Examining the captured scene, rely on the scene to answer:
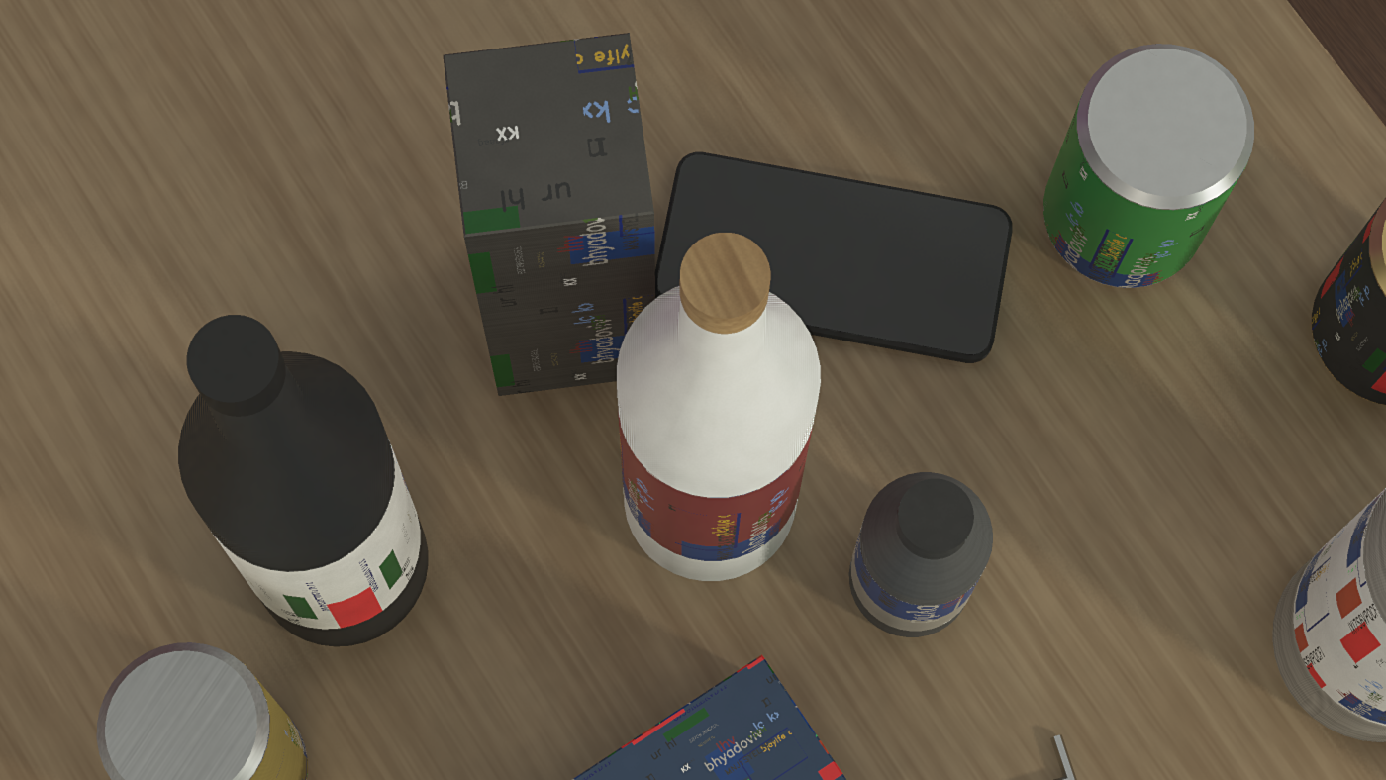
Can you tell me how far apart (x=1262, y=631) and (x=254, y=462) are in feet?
1.527

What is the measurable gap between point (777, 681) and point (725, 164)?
24.9 cm

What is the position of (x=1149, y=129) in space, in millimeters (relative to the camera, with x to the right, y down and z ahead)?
(189, -108, 1092)

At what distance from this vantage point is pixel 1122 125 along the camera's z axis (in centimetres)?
109.3

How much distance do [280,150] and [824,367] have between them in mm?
267

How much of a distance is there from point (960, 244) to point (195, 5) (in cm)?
37.0

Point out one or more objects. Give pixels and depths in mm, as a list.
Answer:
- box (553, 205): 973 mm
- bottle (716, 415): 944 mm

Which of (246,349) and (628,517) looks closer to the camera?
(246,349)

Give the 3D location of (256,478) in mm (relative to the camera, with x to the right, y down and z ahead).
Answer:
(-153, 31, 928)

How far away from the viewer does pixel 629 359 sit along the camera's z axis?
3.185ft

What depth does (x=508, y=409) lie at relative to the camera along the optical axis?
117.0 centimetres

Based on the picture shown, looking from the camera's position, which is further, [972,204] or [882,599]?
[972,204]

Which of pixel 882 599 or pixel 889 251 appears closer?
pixel 882 599

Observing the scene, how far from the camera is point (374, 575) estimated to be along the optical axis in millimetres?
1049

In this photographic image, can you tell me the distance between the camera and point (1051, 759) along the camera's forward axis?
1.129 m

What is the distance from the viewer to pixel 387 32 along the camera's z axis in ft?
4.004

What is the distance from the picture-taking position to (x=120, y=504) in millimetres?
1156

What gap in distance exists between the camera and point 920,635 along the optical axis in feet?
3.743
